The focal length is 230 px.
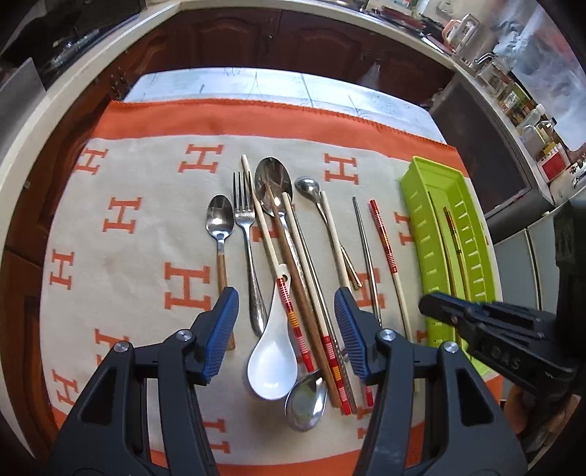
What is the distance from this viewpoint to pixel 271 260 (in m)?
0.205

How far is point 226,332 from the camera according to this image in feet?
0.310

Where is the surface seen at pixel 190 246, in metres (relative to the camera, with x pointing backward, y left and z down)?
(-0.196, 0.089, 0.015)

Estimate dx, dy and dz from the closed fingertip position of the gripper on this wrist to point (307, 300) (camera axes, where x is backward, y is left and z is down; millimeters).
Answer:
(-59, -18, 27)

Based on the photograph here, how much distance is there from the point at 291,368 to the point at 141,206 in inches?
8.28

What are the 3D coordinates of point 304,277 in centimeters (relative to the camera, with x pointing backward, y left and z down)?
(-20.3, -1.6, 4.3)

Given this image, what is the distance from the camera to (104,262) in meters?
0.169

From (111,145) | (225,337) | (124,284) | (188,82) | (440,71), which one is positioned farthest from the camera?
(440,71)

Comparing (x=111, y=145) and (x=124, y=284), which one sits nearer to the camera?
(x=124, y=284)

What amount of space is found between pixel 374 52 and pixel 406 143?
0.573m

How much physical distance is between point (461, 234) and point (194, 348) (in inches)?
13.69

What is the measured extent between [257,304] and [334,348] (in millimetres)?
79

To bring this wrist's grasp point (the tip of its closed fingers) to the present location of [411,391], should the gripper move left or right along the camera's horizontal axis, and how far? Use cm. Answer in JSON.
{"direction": "right", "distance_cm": 3.7}

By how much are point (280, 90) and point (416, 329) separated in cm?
39.0

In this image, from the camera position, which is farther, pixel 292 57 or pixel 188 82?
pixel 292 57

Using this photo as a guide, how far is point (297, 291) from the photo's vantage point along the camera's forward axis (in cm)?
19.3

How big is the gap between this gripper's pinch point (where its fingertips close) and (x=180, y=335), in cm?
7.1

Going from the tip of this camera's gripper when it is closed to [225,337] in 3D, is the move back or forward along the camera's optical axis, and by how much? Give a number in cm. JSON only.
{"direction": "back", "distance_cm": 3.9}

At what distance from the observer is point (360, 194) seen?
0.254 m

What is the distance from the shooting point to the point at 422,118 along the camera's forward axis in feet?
1.269

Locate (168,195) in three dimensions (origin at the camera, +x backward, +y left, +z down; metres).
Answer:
(-0.210, 0.124, -0.036)

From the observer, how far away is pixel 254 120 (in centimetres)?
27.1

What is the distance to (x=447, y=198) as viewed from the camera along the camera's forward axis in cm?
28.7

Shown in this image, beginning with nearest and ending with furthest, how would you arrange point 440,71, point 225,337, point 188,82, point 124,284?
1. point 225,337
2. point 124,284
3. point 188,82
4. point 440,71

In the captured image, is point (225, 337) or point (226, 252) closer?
point (225, 337)

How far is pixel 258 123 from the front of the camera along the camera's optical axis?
0.269 m

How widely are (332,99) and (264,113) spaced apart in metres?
0.136
